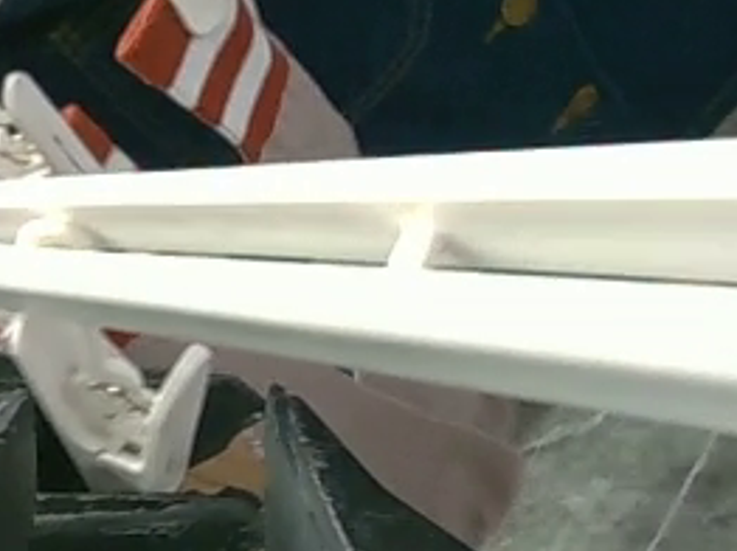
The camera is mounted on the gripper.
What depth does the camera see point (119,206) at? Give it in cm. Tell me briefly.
16.6cm.
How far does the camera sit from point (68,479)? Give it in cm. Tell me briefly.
Close to 20.2cm.
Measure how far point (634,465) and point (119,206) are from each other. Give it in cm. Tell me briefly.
Approximately 46.9cm.
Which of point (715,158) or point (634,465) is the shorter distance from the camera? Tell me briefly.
Point (715,158), I think.
